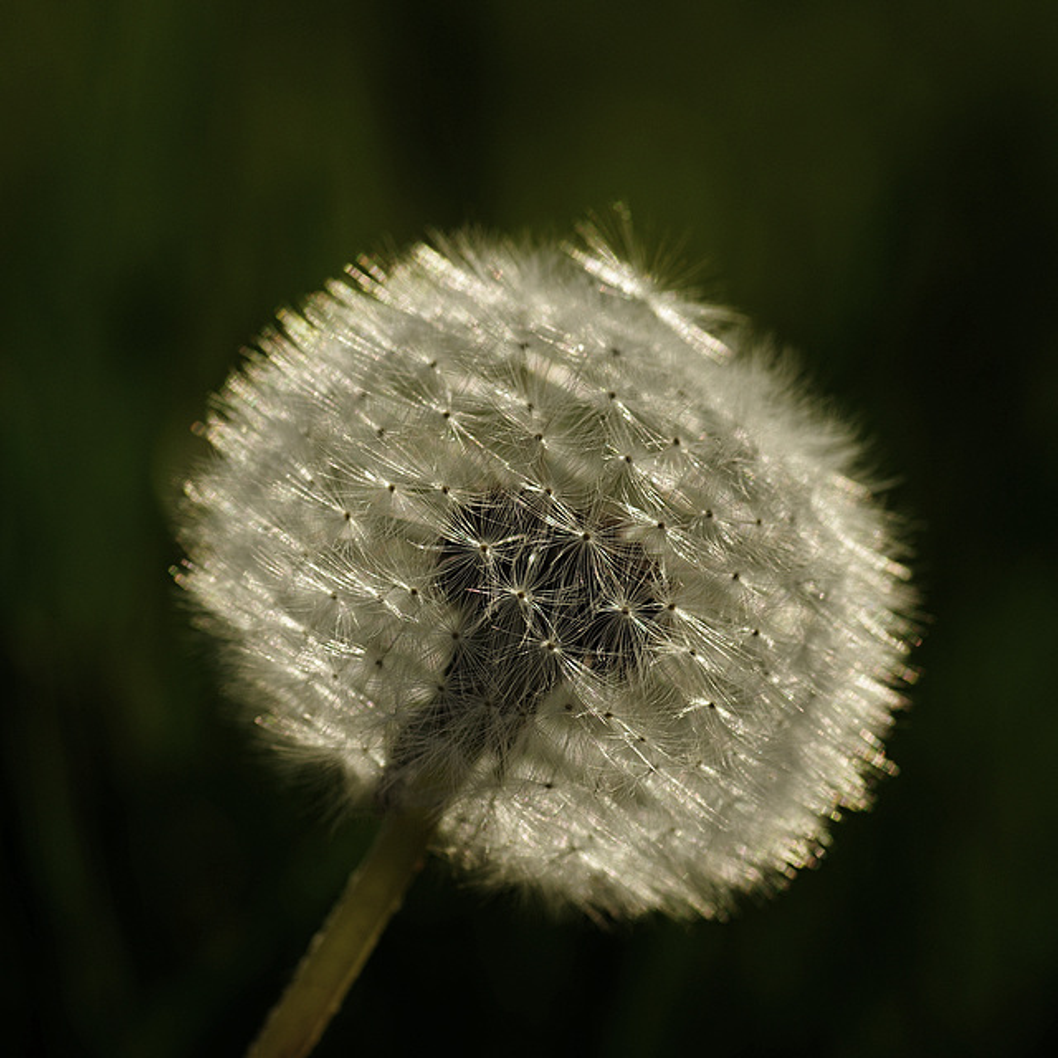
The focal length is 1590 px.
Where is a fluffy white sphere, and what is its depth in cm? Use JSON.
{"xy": [552, 576], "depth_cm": 9.0}
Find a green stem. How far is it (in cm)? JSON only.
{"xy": [346, 939], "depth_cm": 9.2}
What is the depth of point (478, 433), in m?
0.093
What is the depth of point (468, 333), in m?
0.098
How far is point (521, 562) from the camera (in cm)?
9.0
